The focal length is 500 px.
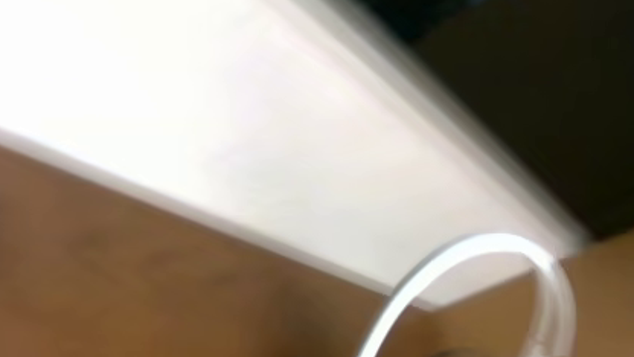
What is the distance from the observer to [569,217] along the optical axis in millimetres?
1020

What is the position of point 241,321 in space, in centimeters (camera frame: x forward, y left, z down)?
(70.5, 10.8, 20.6)

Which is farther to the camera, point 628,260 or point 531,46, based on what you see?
point 628,260

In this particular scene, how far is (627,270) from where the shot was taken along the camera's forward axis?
961 mm

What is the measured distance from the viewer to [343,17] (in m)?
0.56

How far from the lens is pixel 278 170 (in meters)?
0.73

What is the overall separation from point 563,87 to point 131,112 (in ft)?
2.22

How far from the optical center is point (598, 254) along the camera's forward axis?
1.01 meters

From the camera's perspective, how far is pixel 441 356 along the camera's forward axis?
107.6cm

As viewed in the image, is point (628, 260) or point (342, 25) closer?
point (342, 25)

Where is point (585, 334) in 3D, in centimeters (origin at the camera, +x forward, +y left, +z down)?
(95.5, -54.5, 31.6)

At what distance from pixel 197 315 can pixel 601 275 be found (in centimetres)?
82.3

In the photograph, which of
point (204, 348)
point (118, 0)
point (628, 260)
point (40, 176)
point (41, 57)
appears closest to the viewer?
point (118, 0)

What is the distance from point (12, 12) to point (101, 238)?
0.26 m

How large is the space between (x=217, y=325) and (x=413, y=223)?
399mm

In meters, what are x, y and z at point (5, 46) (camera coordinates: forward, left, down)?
(0.525, 0.317, -0.133)

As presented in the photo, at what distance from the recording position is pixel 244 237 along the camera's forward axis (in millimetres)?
796

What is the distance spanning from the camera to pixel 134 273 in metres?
0.62

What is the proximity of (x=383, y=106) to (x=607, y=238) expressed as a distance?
677 mm

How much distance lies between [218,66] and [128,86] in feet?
0.35

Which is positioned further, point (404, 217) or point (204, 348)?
point (404, 217)

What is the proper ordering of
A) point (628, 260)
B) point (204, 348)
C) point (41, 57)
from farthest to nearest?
point (628, 260), point (204, 348), point (41, 57)

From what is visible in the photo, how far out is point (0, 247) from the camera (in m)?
0.52
